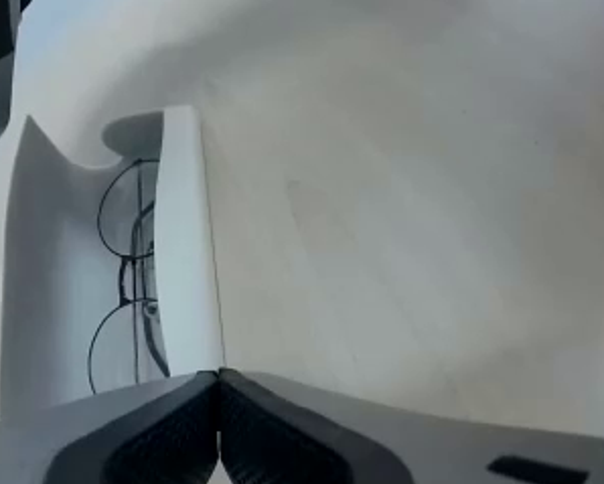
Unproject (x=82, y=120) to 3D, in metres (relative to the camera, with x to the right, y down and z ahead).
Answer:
(-0.180, -0.105, 0.201)

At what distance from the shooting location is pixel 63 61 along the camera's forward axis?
0.856 ft

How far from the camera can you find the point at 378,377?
0.104 meters

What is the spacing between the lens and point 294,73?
14.9cm

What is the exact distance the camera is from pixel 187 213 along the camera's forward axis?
129 millimetres

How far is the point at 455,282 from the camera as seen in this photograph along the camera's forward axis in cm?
10.7

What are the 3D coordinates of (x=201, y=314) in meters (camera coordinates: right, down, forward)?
(-0.040, 0.031, 0.120)

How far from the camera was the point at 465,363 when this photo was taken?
0.324ft

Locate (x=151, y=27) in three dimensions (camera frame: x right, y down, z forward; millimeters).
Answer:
(-122, -193, 211)

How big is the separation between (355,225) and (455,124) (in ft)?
0.192

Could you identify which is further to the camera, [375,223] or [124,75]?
[124,75]

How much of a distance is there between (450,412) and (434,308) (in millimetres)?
34

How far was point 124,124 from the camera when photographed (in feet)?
0.467

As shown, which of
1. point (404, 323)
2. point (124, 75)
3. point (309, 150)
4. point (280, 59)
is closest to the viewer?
point (404, 323)

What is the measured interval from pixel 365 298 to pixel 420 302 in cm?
1.9

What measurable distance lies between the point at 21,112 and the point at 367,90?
418 millimetres

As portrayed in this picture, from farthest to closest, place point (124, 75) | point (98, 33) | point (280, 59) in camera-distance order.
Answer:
1. point (98, 33)
2. point (124, 75)
3. point (280, 59)

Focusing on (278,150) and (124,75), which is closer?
(278,150)

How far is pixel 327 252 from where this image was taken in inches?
4.74

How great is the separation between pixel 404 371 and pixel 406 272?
33 millimetres

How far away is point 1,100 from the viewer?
77 mm

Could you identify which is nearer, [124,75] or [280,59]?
[280,59]

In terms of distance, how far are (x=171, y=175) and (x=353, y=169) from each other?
82 mm
